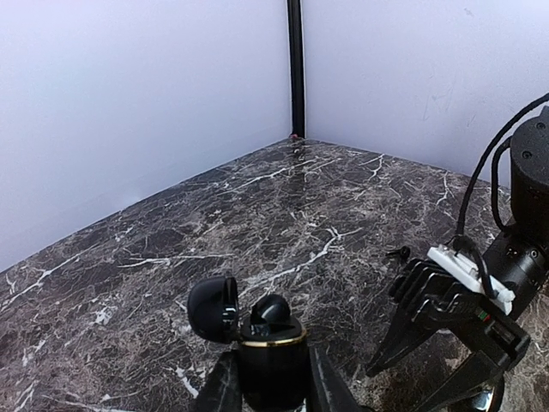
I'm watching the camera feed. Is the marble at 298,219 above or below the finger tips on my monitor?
above

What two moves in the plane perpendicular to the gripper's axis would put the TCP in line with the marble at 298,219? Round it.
4 cm to the right, 12 cm down

